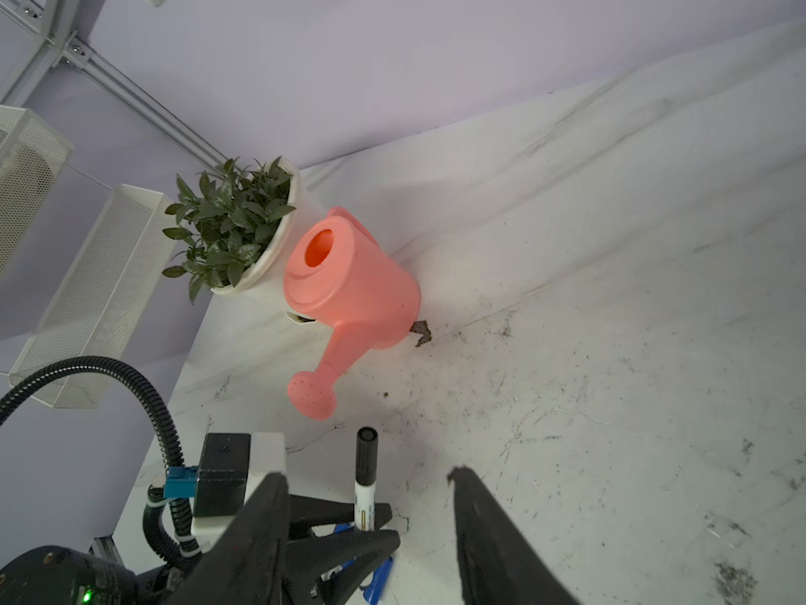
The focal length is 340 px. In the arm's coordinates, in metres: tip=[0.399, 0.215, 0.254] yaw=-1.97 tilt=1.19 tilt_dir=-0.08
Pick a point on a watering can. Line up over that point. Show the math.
Watering can: at (346, 286)
Where the gripper would land: (553, 521)
Gap right in the picture ~ -0.094 m
Gap up in the picture ~ 0.163 m
Picture right, in the arm's axes = (cos(yaw), sin(yaw)) = (cos(-1.97), sin(-1.97)) = (-0.389, -0.921)
Picture up, in the arm's axes = (-sin(yaw), cos(yaw)) = (0.921, -0.389)
Move = gap right * picture right + gap up * picture up = -0.094 * (-0.389, -0.921) + 0.163 * (0.921, -0.389) = (0.187, 0.023) m
Target = tip + move = (0.399, 0.215) + (0.187, 0.023) = (0.586, 0.238) m
Length of the move = sqrt(0.187**2 + 0.023**2) = 0.188 m
Lined up before moving (within 0.02 m)? 0.188 >= 0.02, so no
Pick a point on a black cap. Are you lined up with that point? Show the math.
Black cap: at (366, 455)
Where the gripper would land: (553, 521)
Gap right in the picture ~ -0.069 m
Gap up in the picture ~ 0.030 m
Picture right, in the arm's axes = (cos(yaw), sin(yaw)) = (cos(-1.97), sin(-1.97)) = (-0.389, -0.921)
Picture up, in the arm's axes = (-sin(yaw), cos(yaw)) = (0.921, -0.389)
Move = gap right * picture right + gap up * picture up = -0.069 * (-0.389, -0.921) + 0.030 * (0.921, -0.389) = (0.054, 0.052) m
Target = tip + move = (0.399, 0.215) + (0.054, 0.052) = (0.453, 0.267) m
Length of the move = sqrt(0.054**2 + 0.052**2) = 0.075 m
Lined up (within 0.02 m)? 0.075 >= 0.02, so no
